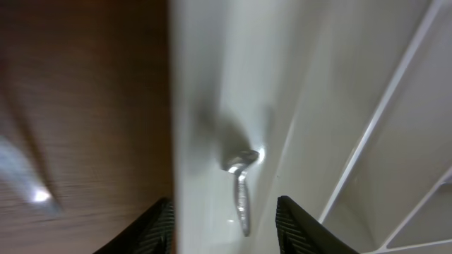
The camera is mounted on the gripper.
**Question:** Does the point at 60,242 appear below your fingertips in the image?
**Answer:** yes

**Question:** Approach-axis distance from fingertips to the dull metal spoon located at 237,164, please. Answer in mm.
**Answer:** ~71 mm

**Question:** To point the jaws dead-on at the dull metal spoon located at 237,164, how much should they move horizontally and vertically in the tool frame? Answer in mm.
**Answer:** 9 mm right, 28 mm down

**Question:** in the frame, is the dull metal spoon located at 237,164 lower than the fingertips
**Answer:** no

